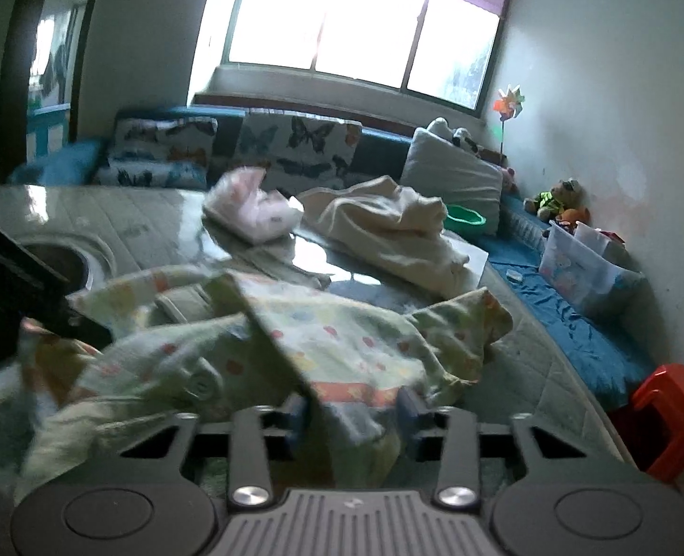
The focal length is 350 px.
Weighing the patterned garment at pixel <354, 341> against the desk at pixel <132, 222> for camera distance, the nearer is the patterned garment.
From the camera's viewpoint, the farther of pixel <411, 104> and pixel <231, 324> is pixel <411, 104>.
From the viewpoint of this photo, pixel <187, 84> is 1.66 m away.
